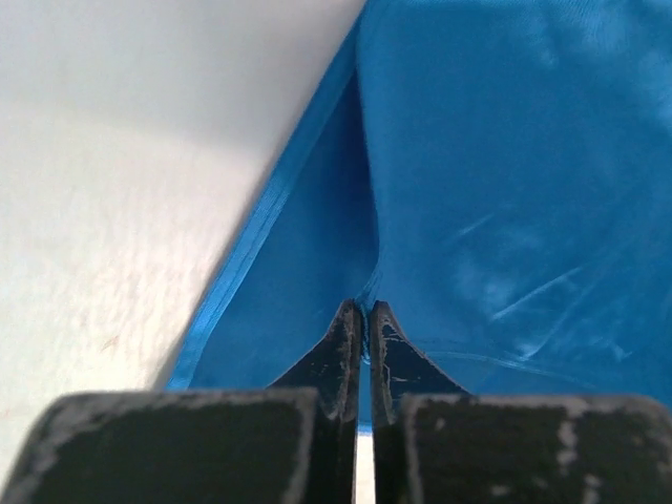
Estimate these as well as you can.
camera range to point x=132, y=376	18.1 cm
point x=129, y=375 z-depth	18.0 cm
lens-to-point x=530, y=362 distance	27.1 cm
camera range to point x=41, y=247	14.3 cm
